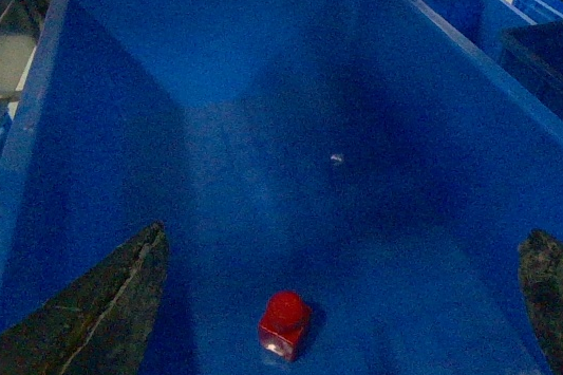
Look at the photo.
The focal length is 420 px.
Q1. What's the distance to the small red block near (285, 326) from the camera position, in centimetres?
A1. 30.0 centimetres

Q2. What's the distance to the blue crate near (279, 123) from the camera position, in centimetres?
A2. 53.9 centimetres

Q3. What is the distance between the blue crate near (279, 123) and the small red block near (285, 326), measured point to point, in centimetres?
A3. 28.6 centimetres

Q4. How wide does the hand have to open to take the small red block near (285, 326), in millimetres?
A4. 33 millimetres

